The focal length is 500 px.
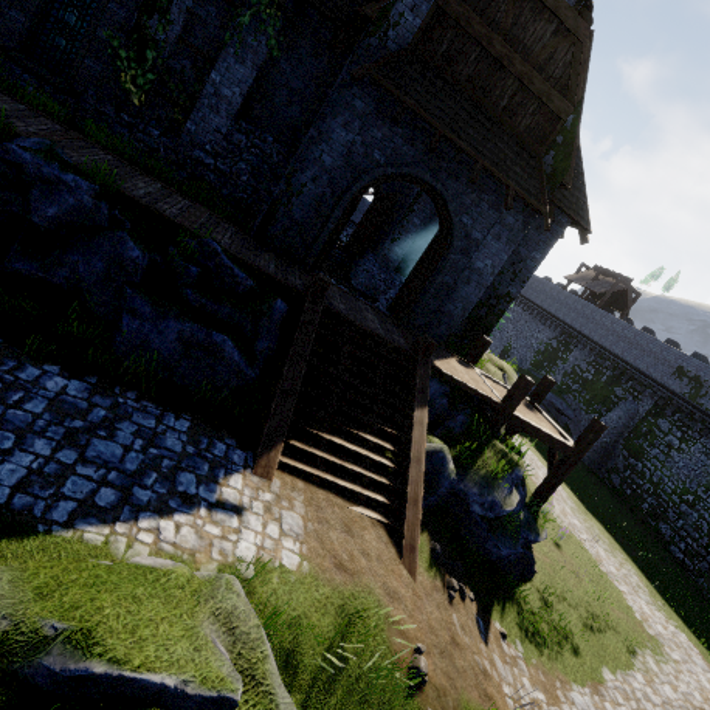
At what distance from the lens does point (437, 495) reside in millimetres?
10302

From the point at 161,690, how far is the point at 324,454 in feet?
17.3

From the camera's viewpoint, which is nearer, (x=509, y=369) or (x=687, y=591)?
(x=509, y=369)

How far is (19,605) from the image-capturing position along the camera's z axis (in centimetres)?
424

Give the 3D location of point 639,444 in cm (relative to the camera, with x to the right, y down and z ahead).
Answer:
(1981, 618, 3261)

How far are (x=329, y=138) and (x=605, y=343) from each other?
3434cm

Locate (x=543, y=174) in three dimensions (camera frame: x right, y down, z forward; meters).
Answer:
(5.13, -4.88, 13.01)

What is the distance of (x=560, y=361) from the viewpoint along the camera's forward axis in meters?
43.5

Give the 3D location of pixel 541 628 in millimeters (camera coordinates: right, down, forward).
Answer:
(4894, 7109, 12414)

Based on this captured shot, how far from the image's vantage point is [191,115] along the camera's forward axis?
14375 millimetres

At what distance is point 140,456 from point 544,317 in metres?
47.4

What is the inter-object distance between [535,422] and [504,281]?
5790 millimetres

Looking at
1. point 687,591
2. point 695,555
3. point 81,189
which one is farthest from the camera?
point 695,555

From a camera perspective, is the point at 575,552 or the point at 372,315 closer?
the point at 372,315

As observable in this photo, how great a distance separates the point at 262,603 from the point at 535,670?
323 inches

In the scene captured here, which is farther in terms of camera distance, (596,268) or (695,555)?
(596,268)

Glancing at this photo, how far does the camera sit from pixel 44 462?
20.0 feet

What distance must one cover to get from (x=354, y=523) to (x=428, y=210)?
1625 cm

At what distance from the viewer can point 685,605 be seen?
794 inches

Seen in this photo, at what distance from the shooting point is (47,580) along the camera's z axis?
471 cm

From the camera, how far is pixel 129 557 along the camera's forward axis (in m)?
5.58

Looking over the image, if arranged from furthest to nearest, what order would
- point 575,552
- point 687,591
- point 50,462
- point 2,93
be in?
point 687,591 > point 575,552 > point 2,93 > point 50,462

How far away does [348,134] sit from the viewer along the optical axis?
12.4 metres
